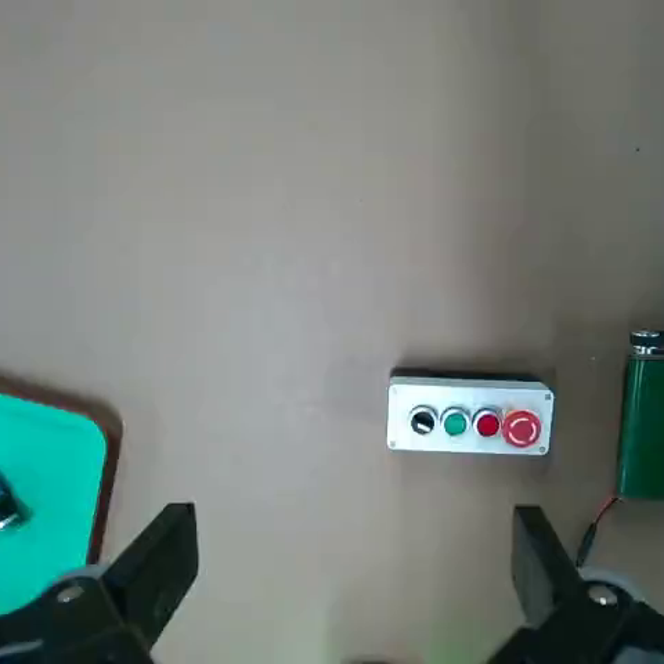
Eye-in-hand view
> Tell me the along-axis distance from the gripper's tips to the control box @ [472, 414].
15.5 inches
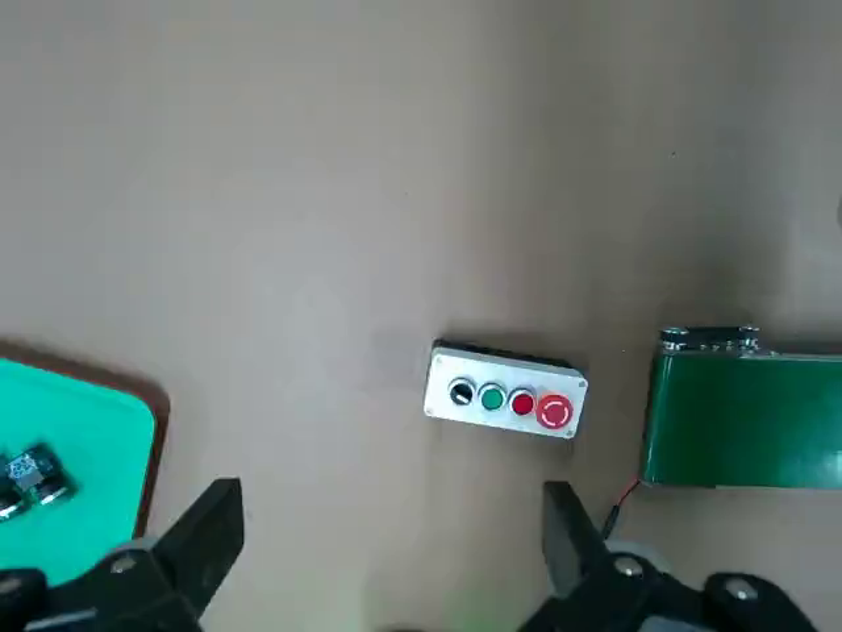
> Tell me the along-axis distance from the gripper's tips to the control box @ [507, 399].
15.4 inches
